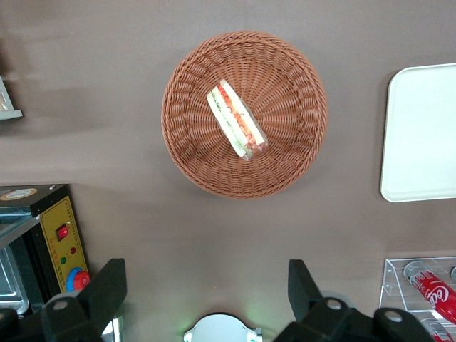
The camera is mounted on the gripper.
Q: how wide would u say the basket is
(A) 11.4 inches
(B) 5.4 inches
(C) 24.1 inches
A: (A)
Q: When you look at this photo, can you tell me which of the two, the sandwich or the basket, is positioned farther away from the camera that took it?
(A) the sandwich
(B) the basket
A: (B)
